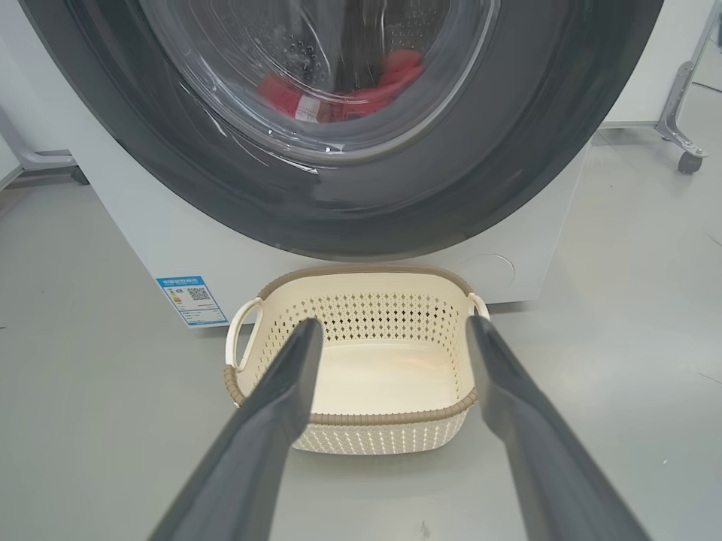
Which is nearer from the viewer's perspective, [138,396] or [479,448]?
[479,448]

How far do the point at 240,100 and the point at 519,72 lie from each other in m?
0.276

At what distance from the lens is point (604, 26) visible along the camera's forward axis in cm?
28.5

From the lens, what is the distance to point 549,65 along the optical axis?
0.316 m

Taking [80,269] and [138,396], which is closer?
[138,396]

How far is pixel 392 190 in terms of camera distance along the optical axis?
0.400 meters

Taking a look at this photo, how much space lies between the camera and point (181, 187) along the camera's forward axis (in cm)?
40.1

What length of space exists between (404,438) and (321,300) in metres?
0.232

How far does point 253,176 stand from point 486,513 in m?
0.450

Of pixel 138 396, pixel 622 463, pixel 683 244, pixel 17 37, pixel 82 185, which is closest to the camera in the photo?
pixel 17 37

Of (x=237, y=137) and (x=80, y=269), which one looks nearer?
(x=237, y=137)

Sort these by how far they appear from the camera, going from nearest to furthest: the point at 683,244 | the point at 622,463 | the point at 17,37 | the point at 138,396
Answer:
the point at 17,37
the point at 622,463
the point at 138,396
the point at 683,244

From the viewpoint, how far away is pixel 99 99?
34.9cm

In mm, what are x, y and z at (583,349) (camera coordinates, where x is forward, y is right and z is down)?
(537, 347, 123)

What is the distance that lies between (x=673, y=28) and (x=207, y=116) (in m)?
1.072

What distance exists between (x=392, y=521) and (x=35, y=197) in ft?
4.021

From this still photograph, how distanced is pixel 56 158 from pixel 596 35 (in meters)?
1.222

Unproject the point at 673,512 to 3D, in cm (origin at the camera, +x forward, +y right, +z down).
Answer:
(36.1, 35.2, 27.3)

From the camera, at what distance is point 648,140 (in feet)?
3.433

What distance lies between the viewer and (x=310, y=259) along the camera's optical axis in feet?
1.663

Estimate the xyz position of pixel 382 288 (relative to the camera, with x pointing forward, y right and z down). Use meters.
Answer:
(0.519, 0.032, 0.028)

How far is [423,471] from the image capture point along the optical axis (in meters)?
0.429

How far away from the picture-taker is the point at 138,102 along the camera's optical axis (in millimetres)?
357
